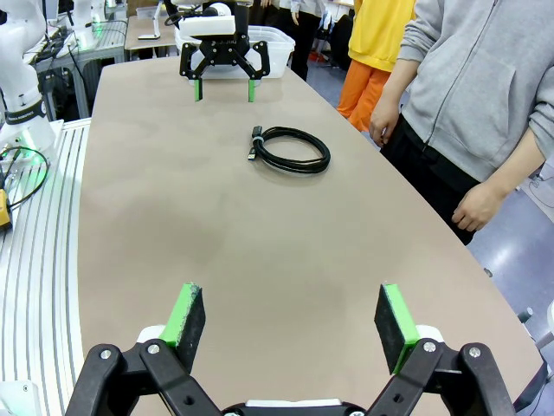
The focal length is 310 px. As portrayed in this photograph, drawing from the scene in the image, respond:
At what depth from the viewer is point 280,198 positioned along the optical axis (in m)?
0.50

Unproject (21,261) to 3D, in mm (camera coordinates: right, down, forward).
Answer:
(-529, 93, 481)

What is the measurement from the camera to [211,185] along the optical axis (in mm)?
500

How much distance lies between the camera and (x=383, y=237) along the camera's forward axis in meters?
0.47

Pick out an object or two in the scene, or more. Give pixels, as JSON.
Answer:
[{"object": "clear bin", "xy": [273, 36]}, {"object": "cable", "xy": [291, 149]}]

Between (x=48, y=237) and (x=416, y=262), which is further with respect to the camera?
(x=48, y=237)

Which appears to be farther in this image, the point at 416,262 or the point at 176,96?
the point at 176,96

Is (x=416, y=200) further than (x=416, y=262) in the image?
Yes

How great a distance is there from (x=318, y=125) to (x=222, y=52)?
0.31 metres

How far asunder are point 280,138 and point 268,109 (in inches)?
4.99

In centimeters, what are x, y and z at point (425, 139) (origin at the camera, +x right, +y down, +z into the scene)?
(36.5, -19.1, 70.6)

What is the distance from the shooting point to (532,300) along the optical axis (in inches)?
59.73

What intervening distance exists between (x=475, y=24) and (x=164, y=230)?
0.73m

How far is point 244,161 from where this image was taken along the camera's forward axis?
0.56 meters

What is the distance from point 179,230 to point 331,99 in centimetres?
287.0

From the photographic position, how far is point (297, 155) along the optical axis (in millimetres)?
591

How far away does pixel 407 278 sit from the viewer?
0.42 m

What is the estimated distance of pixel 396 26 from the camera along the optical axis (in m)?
1.40
